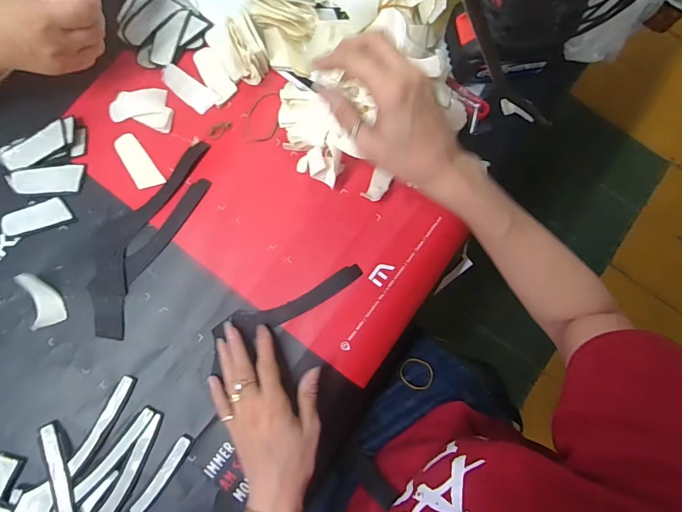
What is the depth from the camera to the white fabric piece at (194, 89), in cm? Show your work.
Edges: (163, 69), (212, 107)
Actual size parallel to the image plane ≈ 7.0 cm
Apparent size = √((212 − 163)² + (107 − 69)²) = 62 px
Focal length ≈ 390 px
Distance = focal length × actual size / apparent size = 390 × 7.0 / 62 = 44.0 cm
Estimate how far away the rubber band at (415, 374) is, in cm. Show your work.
Edges: (398, 374), (434, 374)
Actual size parallel to the image plane ≈ 5.0 cm
Apparent size = 434 − 398 = 36 px
Distance = focal length × actual size / apparent size = 390 × 5.0 / 36 = 54.2 cm
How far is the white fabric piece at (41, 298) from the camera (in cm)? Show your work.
Edges: (27, 273), (46, 327)
Actual size parallel to the image plane ≈ 5.9 cm
Apparent size = √((46 − 27)² + (327 − 273)²) = 57 px
Distance = focal length × actual size / apparent size = 390 × 5.9 / 57 = 40.4 cm
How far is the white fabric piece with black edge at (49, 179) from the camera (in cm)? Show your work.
Edges: (6, 181), (83, 176)
Actual size parallel to the image plane ≈ 8.3 cm
Apparent size = √((83 − 6)² + (181 − 176)²) = 77 px
Distance = focal length × actual size / apparent size = 390 × 8.3 / 77 = 42.0 cm
